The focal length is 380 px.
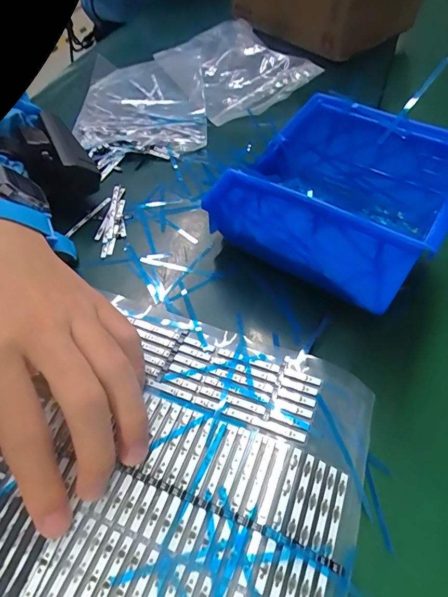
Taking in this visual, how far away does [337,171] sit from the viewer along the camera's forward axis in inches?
11.38

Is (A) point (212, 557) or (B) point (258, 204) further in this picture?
(B) point (258, 204)

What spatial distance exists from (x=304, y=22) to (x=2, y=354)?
0.501 m

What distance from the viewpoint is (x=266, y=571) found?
159mm

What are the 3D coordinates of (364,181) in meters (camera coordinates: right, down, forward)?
(0.104, -0.086, 0.283)

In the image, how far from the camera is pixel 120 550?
0.169m

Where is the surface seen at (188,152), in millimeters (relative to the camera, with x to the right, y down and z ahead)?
(-33, -136, 357)

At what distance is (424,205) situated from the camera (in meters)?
0.265

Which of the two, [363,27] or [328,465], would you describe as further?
[363,27]

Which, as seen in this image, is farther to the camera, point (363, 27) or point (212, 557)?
point (363, 27)

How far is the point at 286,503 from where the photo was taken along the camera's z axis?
0.175m

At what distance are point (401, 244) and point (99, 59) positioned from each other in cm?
42.1

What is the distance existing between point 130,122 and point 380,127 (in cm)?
23.9

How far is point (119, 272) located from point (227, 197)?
3.65 inches

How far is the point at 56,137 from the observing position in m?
0.289

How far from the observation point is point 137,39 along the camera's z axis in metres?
0.610

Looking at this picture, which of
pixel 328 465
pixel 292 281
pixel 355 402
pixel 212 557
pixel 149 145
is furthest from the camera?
pixel 149 145

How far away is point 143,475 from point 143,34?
657 millimetres

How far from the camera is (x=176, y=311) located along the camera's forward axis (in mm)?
250

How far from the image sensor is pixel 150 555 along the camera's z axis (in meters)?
0.167

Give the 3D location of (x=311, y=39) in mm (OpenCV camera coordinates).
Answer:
(108, -319, 472)

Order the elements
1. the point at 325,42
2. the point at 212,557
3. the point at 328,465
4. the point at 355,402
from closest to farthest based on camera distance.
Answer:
the point at 212,557
the point at 328,465
the point at 355,402
the point at 325,42

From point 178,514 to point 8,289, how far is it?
0.439ft
